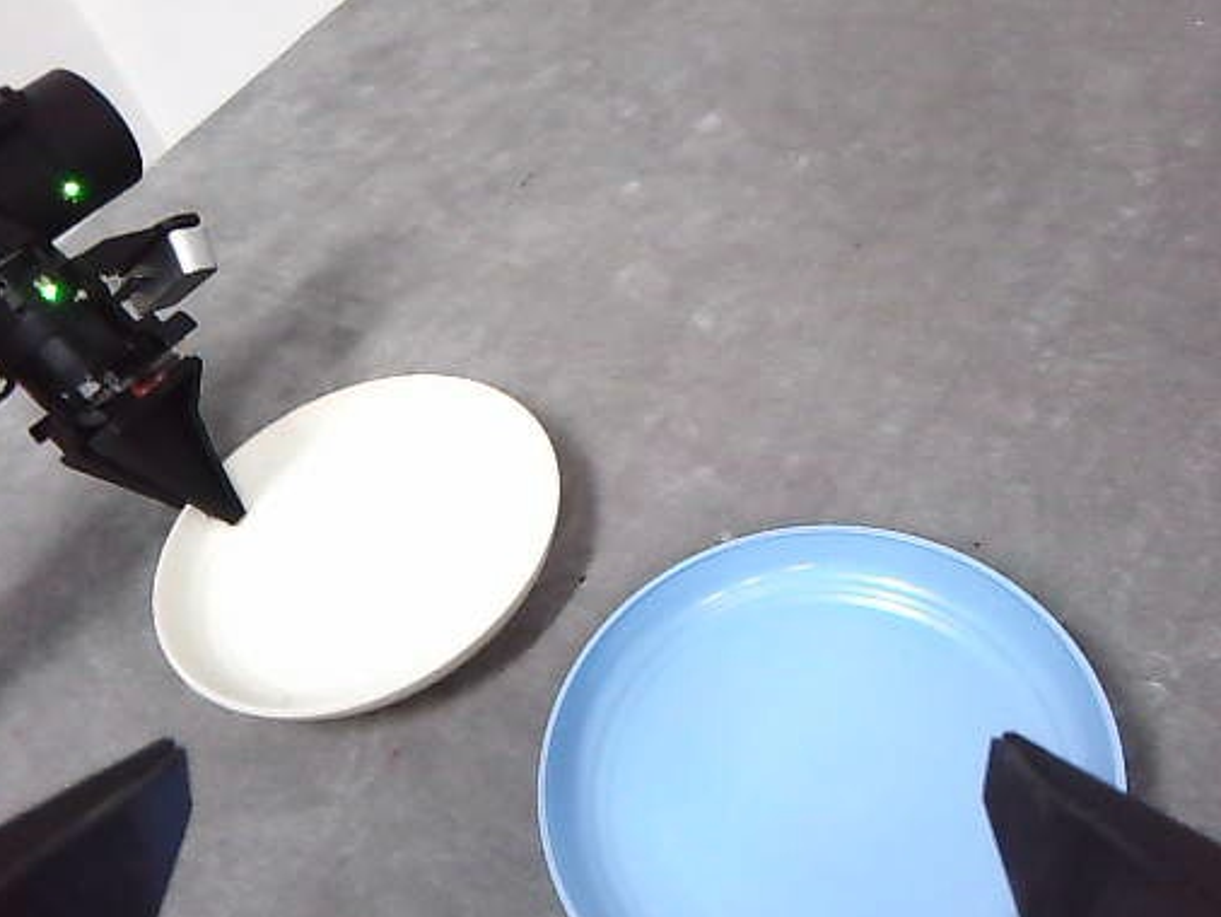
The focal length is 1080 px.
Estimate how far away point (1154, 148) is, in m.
0.558
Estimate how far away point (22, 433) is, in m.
0.672
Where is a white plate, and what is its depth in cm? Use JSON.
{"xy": [387, 544], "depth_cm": 52.3}
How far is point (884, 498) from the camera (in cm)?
47.1
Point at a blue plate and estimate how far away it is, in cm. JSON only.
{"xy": [773, 862], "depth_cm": 38.1}
